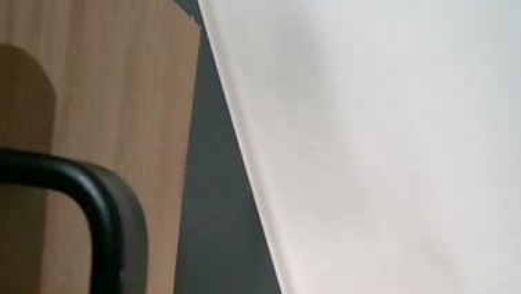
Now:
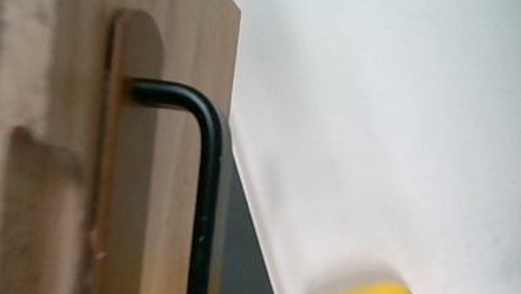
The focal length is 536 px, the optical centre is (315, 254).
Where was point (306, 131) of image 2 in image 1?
[339, 165]
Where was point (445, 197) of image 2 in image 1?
[507, 246]
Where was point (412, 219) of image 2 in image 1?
[466, 272]
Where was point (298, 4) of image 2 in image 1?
[330, 16]
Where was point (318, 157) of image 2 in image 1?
[352, 196]
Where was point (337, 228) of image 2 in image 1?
[375, 281]
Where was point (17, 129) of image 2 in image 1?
moved
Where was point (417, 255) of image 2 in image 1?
out of view
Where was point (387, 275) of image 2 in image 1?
out of view
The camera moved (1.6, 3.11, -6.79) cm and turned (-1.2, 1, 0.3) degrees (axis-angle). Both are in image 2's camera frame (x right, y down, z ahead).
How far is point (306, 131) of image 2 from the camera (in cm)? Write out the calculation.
Same point in image 1: (339, 165)
Lens distortion: small
Corrected for the turn = (339, 165) rotated by (1.2, -1, -0.3) degrees = (329, 153)
Disparity in x = 329 − 306 = 23 px
Pixels from centre = 329 − 315 = 14 px
Depth = (focal length × move right − pixels from centre × move ahead) ÷ disparity = (536 × 1.6 − 14 × (-6.79)) ÷ 23 = (857.6 − (-95.06)) ÷ 23 = 952.66 ÷ 23 = 41.4 cm
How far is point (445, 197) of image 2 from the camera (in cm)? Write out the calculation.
Same point in image 1: (507, 246)
Lens distortion: small
Corrected for the turn = (507, 246) rotated by (1.2, -1, -0.3) degrees = (497, 234)
Disparity in x = 497 − 445 = 52 px
Pixels from centre = 497 − 315 = 182 px
Depth = (focal length × move right − pixels from centre × move ahead) ÷ disparity = (536 × 1.6 − 182 × (-6.79)) ÷ 52 = (857.6 − (-1235.78)) ÷ 52 = 2093.38 ÷ 52 = 40.3 cm
